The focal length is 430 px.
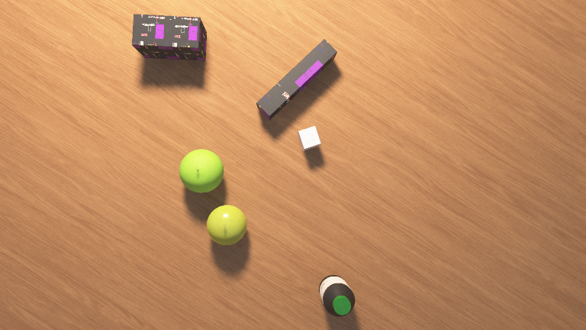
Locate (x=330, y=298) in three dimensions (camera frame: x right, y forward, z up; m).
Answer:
(0.066, 0.766, -0.237)

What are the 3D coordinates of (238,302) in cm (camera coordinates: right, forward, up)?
(-10.8, 85.3, -27.2)

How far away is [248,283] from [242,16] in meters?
0.544

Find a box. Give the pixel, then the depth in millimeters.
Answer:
(169, 37), 790 millimeters

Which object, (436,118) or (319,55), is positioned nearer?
(319,55)

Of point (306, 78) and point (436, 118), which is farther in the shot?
point (436, 118)

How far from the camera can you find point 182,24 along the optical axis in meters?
0.792

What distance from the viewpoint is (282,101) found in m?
0.826

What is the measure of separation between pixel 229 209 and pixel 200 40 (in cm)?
32.5

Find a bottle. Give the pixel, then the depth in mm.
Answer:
[336,296], 759 mm

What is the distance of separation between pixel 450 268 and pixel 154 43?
0.727 meters

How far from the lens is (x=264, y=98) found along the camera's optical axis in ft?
2.706

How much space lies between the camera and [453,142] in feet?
2.905

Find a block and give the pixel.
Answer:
[309, 138]

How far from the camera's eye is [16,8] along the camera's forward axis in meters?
0.863

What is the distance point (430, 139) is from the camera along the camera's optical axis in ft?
2.900

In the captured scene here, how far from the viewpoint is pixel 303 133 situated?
2.729 feet

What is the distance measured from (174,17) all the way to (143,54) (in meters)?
0.108

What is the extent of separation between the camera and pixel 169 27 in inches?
31.15
